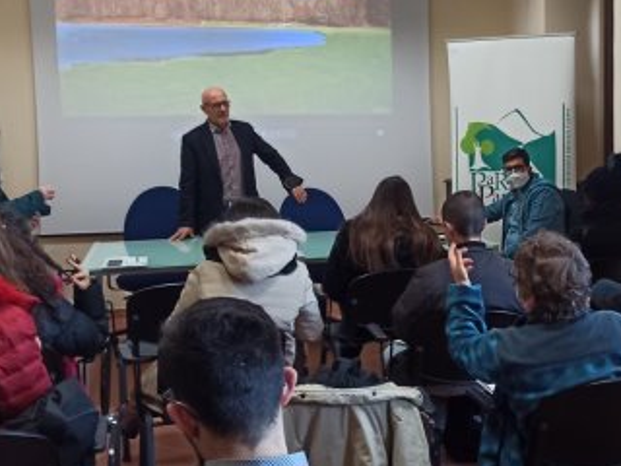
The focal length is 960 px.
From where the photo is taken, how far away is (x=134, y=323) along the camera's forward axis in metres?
3.75

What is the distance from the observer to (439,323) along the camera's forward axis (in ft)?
10.7

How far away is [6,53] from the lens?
263 inches

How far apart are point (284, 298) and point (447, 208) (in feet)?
2.15

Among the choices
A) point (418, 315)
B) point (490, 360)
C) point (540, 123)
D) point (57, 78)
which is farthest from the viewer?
point (57, 78)

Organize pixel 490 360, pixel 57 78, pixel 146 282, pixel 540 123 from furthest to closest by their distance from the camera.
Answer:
pixel 57 78, pixel 540 123, pixel 146 282, pixel 490 360

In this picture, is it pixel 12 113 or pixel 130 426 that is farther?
pixel 12 113

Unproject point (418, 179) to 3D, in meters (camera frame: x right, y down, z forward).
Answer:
(0.80, -0.40, 7.07)

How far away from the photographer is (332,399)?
2424mm

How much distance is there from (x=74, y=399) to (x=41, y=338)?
0.37m

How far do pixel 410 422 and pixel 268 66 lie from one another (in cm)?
474

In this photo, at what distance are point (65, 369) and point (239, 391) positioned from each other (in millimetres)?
1896

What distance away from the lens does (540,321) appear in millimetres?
2464

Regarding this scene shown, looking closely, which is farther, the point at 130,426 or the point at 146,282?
the point at 146,282

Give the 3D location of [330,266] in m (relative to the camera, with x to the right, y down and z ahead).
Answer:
(0.09, 0.14, 4.12)

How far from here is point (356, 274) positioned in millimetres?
4066

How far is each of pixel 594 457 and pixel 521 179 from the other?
8.87ft

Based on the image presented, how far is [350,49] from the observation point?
688 cm

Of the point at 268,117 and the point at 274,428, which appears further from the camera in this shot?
the point at 268,117

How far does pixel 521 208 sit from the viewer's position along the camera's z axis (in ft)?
15.7

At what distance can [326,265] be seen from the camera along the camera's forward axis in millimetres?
4224

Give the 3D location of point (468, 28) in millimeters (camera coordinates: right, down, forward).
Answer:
(1175, -1528, 7031)

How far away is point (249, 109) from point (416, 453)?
4710 millimetres
